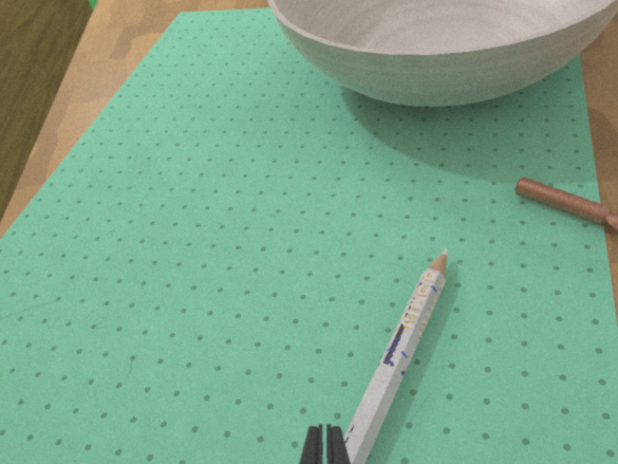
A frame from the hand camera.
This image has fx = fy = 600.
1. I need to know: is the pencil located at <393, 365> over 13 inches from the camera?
no
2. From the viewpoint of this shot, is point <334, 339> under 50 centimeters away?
yes
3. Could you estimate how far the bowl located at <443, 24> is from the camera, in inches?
Approximately 14.8 inches.
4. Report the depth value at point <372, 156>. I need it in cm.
Around 30.1 centimeters.
